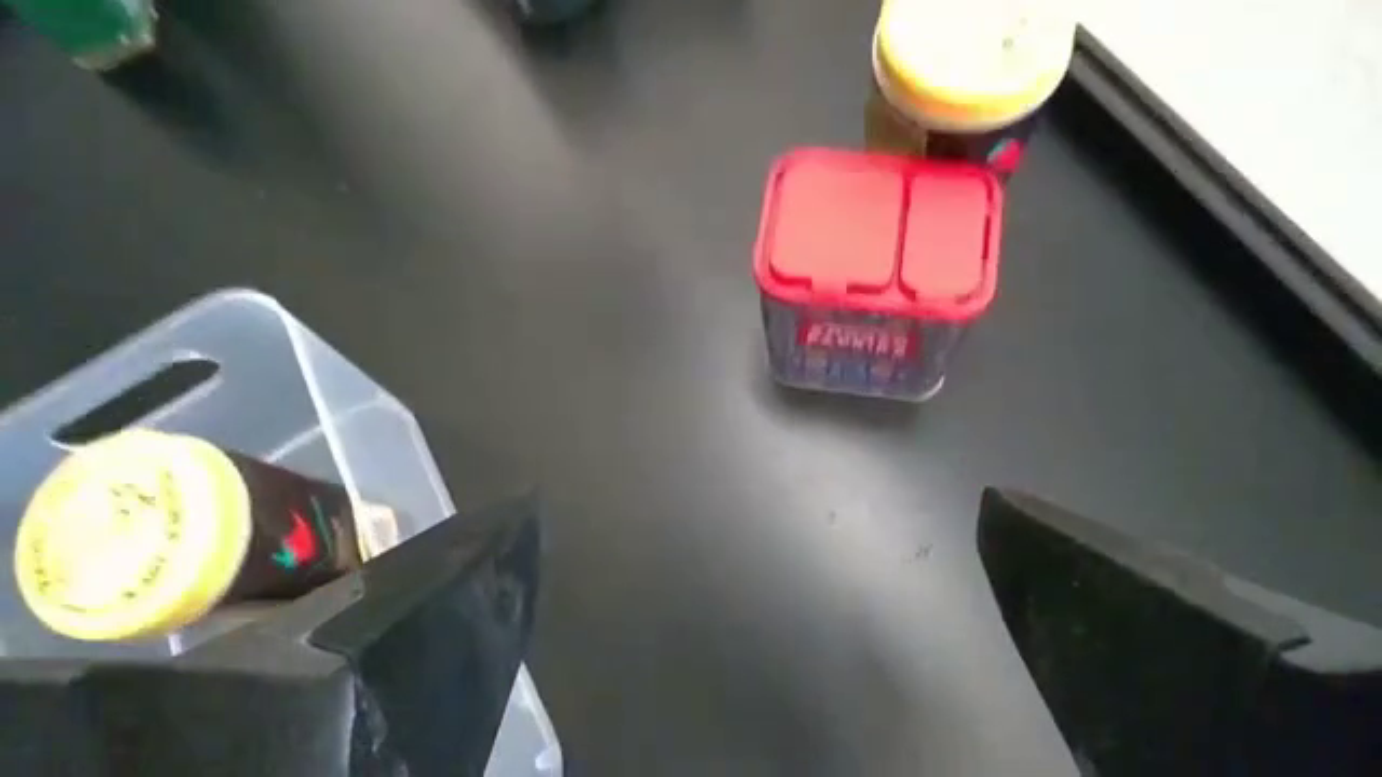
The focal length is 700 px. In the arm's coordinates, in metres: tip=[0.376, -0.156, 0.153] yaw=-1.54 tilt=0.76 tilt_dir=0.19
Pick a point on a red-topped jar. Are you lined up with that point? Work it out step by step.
Red-topped jar: at (875, 255)
Where the gripper would land if lowered vertically: (792, 603)
Offset right in the picture ≈ 0.029 m
Offset up in the picture ≈ 0.083 m
Picture right, in the arm's axes = (cos(yaw), sin(yaw)) = (cos(-1.54), sin(-1.54)) = (0.031, -1.000)
Picture up, in the arm's axes = (-sin(yaw), cos(yaw)) = (1.000, 0.031)
Move = offset right × picture right + offset up × picture up = 0.029 × (0.031, -1.000) + 0.083 × (1.000, 0.031) = (0.084, -0.026) m
New position = tip + move = (0.376, -0.156) + (0.084, -0.026) = (0.460, -0.182) m
Length of the move = √(0.084² + (-0.026)²) = 0.088 m
Lined up (within 0.02 m)? 0.088 ≥ 0.02, so no
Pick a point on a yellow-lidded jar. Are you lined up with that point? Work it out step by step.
Yellow-lidded jar: at (972, 57)
Where the gripper would land if lowered vertically: (792, 603)
Offset right in the picture ≈ 0.055 m
Offset up in the picture ≈ 0.121 m
Picture right, in the arm's axes = (cos(yaw), sin(yaw)) = (cos(-1.54), sin(-1.54)) = (0.031, -1.000)
Picture up, in the arm's axes = (-sin(yaw), cos(yaw)) = (1.000, 0.031)
Move = offset right × picture right + offset up × picture up = 0.055 × (0.031, -1.000) + 0.121 × (1.000, 0.031) = (0.123, -0.051) m
New position = tip + move = (0.376, -0.156) + (0.123, -0.051) = (0.499, -0.207) m
Length of the move = √(0.123² + (-0.051)²) = 0.133 m
Lined up (within 0.02 m)? 0.133 ≥ 0.02, so no
